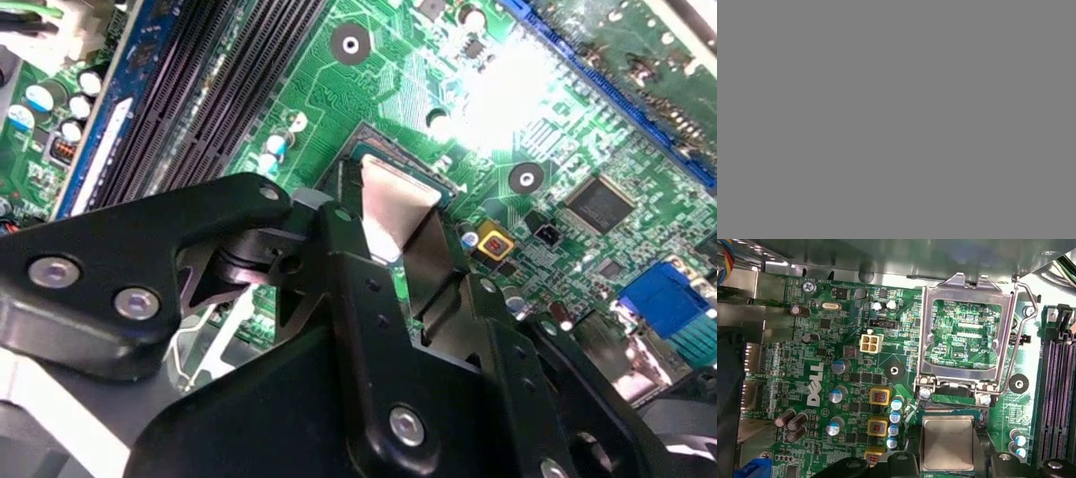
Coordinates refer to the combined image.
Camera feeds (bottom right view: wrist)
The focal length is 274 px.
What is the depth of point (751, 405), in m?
0.159
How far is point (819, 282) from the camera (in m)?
0.163
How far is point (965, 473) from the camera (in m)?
0.162
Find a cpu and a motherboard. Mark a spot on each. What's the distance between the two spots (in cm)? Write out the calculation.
Cpu: pixel (947, 441), depth ≈ 15.5 cm
Motherboard: pixel (849, 367), depth ≈ 16.3 cm
Gap across the image ≈ 7.1 cm
Depth gap = 16.3 - 15.5 = 0.8 cm
Distance = √(gap across the image² + depth gap²) = √(7.1² + 0.8²) = 7.1 cm
